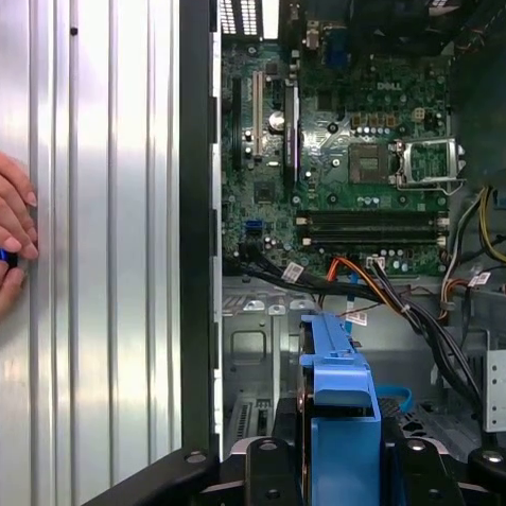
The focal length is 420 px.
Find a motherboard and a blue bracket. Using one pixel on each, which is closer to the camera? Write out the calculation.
Motherboard: pixel (323, 124), depth ~ 44.2 cm
Blue bracket: pixel (346, 434), depth ~ 12.6 cm
Compare the depths: 12.6 < 44.2
Closer: blue bracket
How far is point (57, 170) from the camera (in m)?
0.439
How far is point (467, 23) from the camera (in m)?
0.378
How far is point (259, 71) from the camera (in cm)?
43.3
